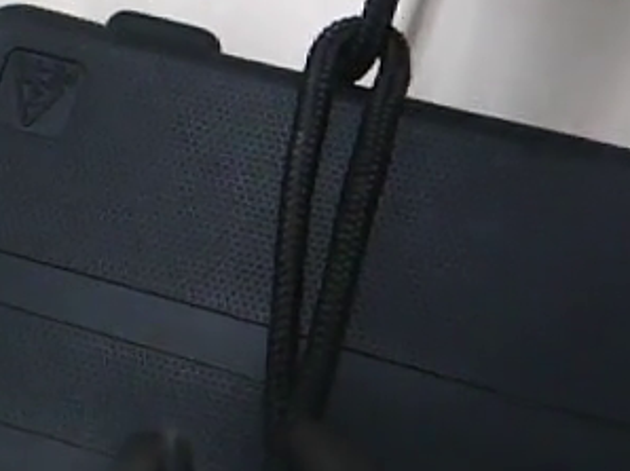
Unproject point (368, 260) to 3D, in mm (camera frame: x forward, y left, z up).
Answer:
(228, -12, -6)

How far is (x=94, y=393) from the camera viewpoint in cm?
22.2

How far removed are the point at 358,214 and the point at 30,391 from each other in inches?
3.20

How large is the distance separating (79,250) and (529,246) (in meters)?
0.098

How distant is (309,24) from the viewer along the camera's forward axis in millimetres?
313

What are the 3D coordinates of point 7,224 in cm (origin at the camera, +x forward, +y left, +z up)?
(23.0, 6.9, 0.2)

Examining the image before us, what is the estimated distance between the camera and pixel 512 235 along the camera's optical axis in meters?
0.227

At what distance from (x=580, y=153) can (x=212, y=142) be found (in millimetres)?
80

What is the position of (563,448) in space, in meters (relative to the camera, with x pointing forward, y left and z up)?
(0.217, -0.051, -0.044)

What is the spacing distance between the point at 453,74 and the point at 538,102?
2.5 centimetres

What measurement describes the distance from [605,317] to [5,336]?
0.129 meters

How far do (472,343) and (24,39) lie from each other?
0.125 metres

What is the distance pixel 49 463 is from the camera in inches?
8.63

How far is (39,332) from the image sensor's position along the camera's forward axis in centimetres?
22.5

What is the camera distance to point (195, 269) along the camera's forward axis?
22.8 cm

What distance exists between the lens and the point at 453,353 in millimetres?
222

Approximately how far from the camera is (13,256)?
0.229 m

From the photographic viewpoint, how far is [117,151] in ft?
0.768
